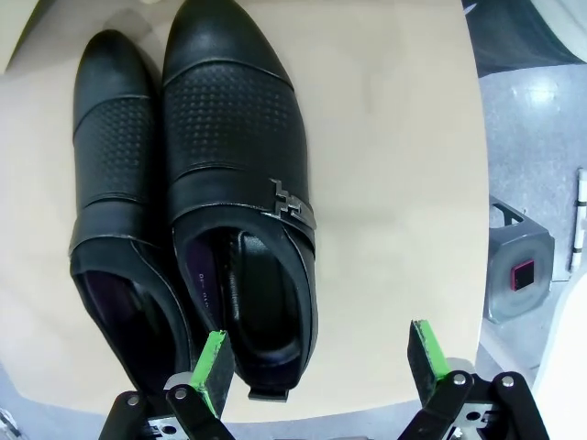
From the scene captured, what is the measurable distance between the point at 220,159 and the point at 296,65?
110mm

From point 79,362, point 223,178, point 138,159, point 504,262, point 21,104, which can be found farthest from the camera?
point 504,262

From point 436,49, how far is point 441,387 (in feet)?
0.796

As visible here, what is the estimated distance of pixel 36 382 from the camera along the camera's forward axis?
311 mm

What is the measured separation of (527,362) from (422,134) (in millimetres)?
1733

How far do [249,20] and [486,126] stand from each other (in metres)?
1.169

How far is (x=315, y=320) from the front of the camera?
198 mm

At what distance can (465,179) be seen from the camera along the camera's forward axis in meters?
0.245

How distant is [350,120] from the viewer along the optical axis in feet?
0.771

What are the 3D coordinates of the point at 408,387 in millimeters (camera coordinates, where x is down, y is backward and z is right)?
(160, -295, 117)

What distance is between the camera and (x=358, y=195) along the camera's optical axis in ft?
0.817

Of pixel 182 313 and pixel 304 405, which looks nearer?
pixel 182 313

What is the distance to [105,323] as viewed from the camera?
19.0cm

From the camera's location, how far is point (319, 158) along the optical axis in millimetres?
242

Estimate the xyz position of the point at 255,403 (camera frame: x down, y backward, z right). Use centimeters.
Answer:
(17.5, -30.0, -3.7)

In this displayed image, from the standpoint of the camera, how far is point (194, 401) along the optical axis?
8.9 centimetres

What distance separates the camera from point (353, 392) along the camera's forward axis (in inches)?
11.63

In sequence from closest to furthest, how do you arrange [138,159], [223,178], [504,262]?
[223,178], [138,159], [504,262]

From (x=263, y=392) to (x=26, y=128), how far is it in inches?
12.20

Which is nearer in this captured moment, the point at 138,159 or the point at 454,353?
the point at 138,159

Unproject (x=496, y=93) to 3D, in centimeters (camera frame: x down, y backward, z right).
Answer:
(-51.7, -101.9, 77.6)

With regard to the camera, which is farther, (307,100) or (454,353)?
(454,353)

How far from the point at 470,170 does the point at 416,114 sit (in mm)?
66
